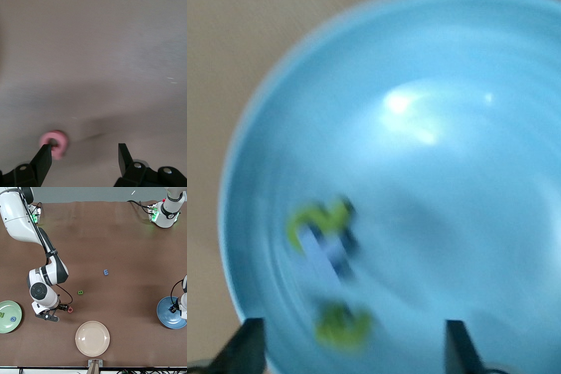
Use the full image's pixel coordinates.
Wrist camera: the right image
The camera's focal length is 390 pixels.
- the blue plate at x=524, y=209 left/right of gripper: Right
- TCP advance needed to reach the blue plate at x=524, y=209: 9 millimetres
